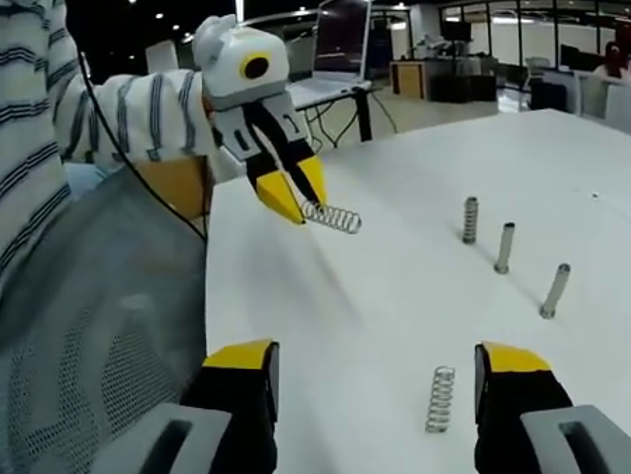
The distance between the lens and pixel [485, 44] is 418.3 cm.
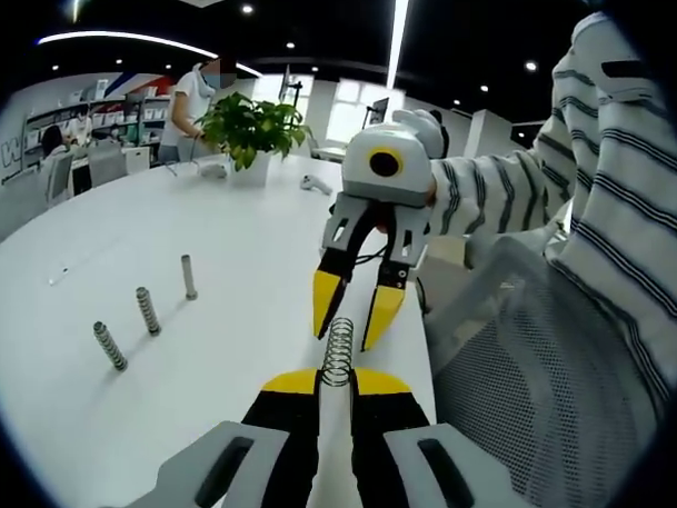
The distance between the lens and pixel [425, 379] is 22.3 cm.
